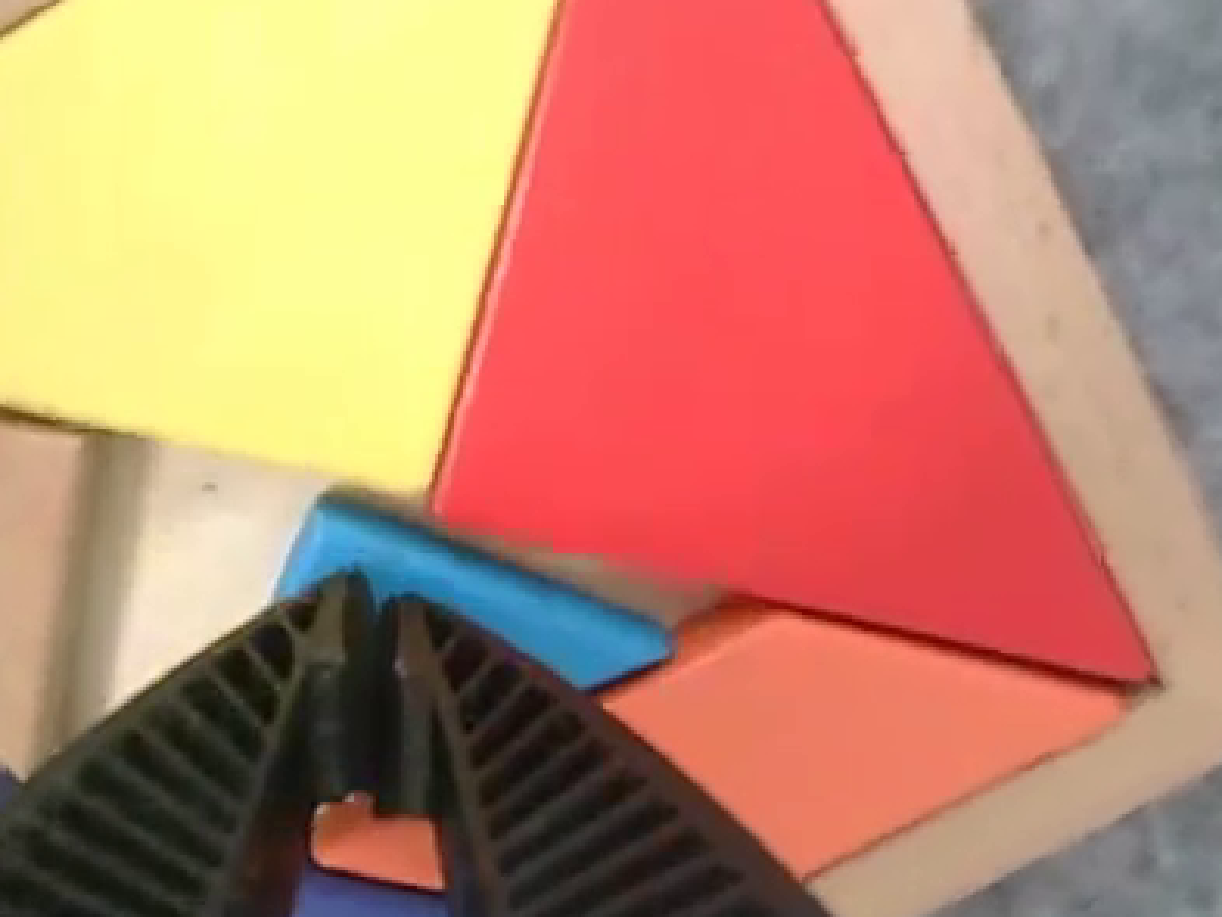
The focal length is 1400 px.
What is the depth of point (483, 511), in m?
0.12
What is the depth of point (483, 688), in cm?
11.3
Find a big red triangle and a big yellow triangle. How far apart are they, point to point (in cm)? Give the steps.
Big red triangle: pixel (741, 380), depth ≈ 12.3 cm
Big yellow triangle: pixel (194, 209), depth ≈ 11.6 cm
Offset across the image ≈ 4.9 cm
Depth offset = 12.3 − 11.6 = 0.7 cm
Straight-line distance = √(offset across the image² + depth offset²) = √(4.9² + 0.7²) = 4.9 cm
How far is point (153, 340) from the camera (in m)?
0.12
